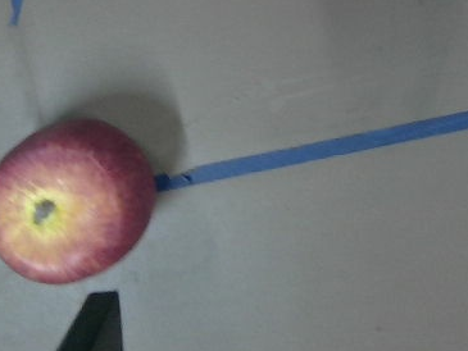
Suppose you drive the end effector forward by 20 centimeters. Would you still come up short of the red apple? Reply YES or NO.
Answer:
NO
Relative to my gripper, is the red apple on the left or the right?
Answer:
left
